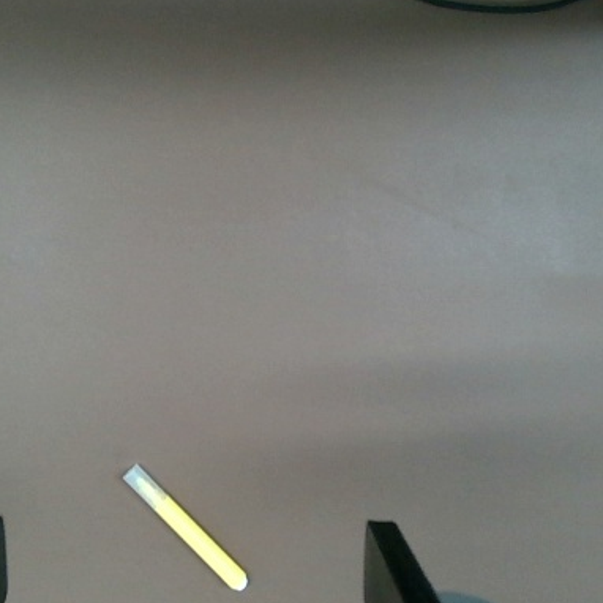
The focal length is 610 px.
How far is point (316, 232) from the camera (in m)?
0.493
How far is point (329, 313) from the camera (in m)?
0.496
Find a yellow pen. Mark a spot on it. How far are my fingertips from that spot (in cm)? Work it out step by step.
Where the fingertips would meet: at (191, 535), depth ≈ 16.4 cm
Yellow pen: at (183, 526), depth ≈ 48.2 cm
Forward = object depth - fingertip depth = 48.2 - 16.4 = 31.8 cm
Right of the fingertips ≈ -2.7 cm
Down from the fingertips ≈ 10.9 cm
Total distance = √(forward² + right² + down²) = √(31.8² + (-2.7)² + 10.9²) = 33.7 cm
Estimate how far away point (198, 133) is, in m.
0.480
